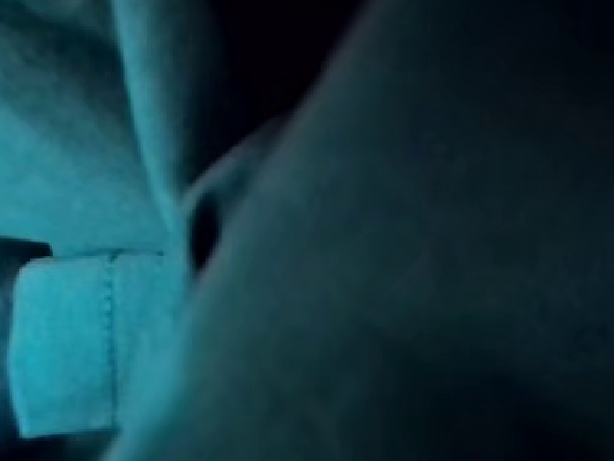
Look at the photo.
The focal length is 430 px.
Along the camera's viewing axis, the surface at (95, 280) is 0.078 metres out.
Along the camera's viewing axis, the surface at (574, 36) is 0.044 metres out.
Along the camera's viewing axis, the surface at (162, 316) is 0.071 metres out.
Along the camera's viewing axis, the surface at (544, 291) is 0.040 metres out.
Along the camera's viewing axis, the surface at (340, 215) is 0.049 metres out.
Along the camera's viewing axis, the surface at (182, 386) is 0.049 metres out.
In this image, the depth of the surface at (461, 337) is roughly 0.042 metres.
